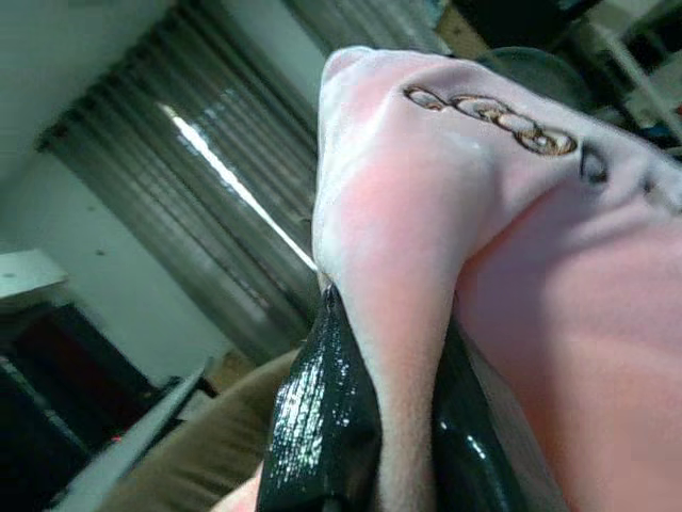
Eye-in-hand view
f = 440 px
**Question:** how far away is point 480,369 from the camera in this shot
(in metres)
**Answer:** 0.061 metres

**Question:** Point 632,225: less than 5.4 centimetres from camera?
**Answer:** No

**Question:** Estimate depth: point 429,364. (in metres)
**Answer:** 0.062 metres

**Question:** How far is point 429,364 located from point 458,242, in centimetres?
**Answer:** 2.7 centimetres

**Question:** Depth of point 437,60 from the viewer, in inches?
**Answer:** 5.3 inches

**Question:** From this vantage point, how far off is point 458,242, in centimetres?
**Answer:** 8.0 centimetres

